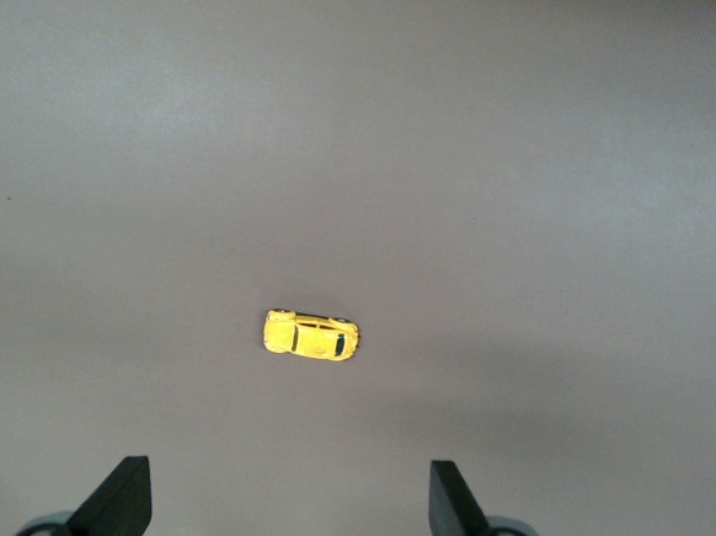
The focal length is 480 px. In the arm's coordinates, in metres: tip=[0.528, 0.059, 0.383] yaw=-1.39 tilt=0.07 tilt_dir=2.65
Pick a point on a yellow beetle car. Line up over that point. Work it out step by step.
Yellow beetle car: pixel (315, 337)
Where the gripper would land: (327, 291)
Gap right in the image ~ -0.012 m
Gap up in the image ~ -0.046 m
Image right, in the arm's axes = (cos(yaw), sin(yaw)) = (cos(-1.39), sin(-1.39)) = (0.180, -0.984)
Image up, in the arm's axes = (-sin(yaw), cos(yaw)) = (0.984, 0.180)
Move = gap right * image right + gap up * image up = -0.012 * (0.180, -0.984) + (-0.046) * (0.984, 0.180) = (-0.047, 0.004) m
Target = tip + move = (0.528, 0.059) + (-0.047, 0.004) = (0.481, 0.063) m
Length of the move = sqrt((-0.047)**2 + 0.004**2) = 0.047 m
Lined up before the move (within 0.02 m)? 0.047 >= 0.02, so no
